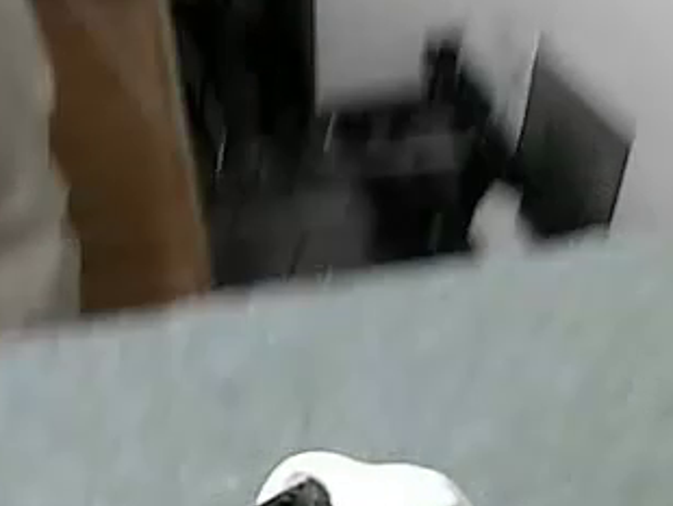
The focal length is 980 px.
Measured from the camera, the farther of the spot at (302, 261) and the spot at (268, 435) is the spot at (302, 261).
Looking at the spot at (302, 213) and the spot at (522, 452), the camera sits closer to the spot at (522, 452).
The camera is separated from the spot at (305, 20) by 5.8ft.
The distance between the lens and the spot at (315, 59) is 6.0ft.
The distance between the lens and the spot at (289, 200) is 5.6ft.
